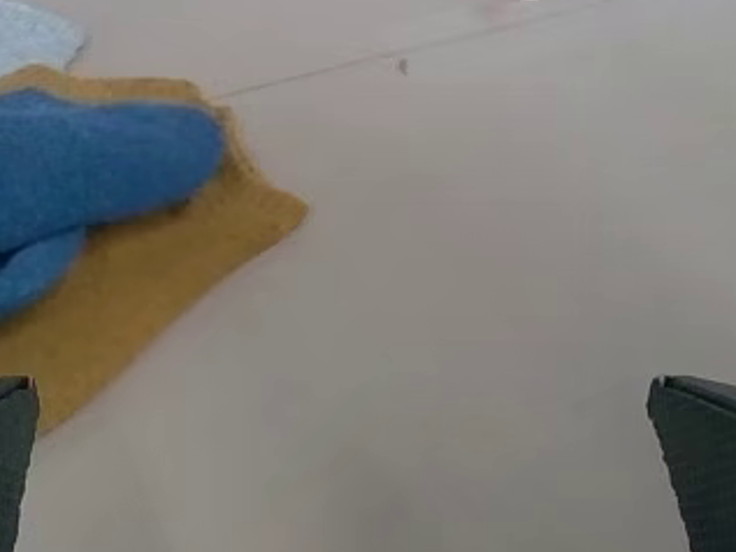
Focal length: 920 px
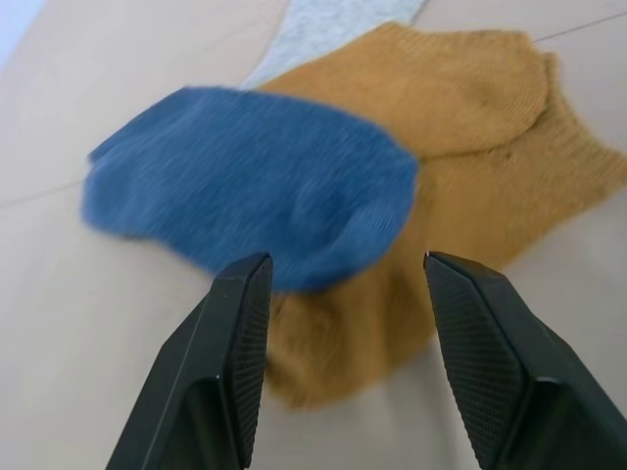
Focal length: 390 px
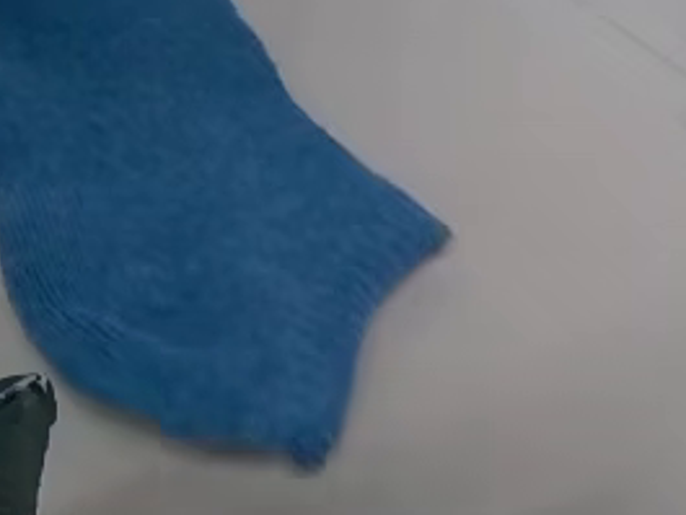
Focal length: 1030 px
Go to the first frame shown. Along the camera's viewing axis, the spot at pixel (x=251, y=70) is 35.7 centimetres out.
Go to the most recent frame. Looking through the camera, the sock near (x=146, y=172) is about 20.6 centimetres away.
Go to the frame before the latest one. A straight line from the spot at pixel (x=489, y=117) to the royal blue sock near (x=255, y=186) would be 9.0 centimetres long.
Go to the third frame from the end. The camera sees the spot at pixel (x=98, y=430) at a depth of 21.5 centimetres.
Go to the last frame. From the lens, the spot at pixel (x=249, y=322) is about 18.1 centimetres away.
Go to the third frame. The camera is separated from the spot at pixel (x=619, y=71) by 29.9 centimetres.
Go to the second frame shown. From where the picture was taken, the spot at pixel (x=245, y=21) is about 28.1 centimetres away.
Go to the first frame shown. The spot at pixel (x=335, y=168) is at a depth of 31.1 centimetres.
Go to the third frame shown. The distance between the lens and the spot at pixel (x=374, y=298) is 19.5 centimetres.
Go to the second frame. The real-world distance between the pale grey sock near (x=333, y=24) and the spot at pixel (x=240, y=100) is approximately 9.8 centimetres.
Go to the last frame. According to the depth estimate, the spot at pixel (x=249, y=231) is 19.9 centimetres from the camera.
